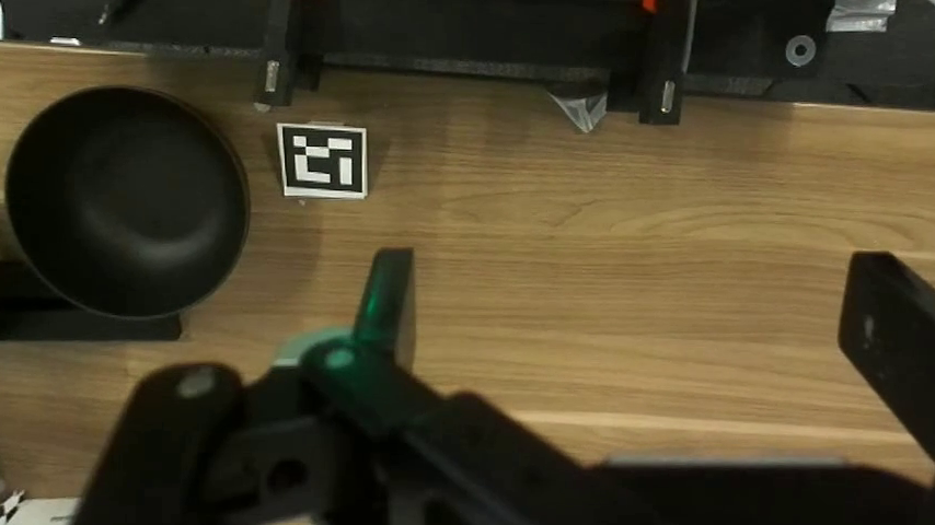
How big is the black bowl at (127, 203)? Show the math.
True size: about 17.1 cm
Edges: (127, 88), (127, 319)
Apparent size = 319 - 88 = 231 px
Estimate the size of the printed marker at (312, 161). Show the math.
True size: about 6.6 cm
Edges: (280, 161), (366, 161)
Apparent size = 366 - 280 = 86 px
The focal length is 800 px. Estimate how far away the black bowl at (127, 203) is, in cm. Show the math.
Depth = focal length * true size / apparent size = 800 * 17.1 / 231 = 59.2 cm
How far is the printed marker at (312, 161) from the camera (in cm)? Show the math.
Depth = focal length * true size / apparent size = 800 * 6.6 / 86 = 61.4 cm
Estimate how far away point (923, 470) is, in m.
0.720
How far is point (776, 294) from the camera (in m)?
0.672
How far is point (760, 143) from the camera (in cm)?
63.8
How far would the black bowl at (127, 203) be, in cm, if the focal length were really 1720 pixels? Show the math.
Depth = focal length * true size / apparent size = 1720 * 17.1 / 231 = 127.3 cm
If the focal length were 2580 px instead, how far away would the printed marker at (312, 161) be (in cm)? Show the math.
Depth = focal length * true size / apparent size = 2580 * 6.6 / 86 = 198.0 cm
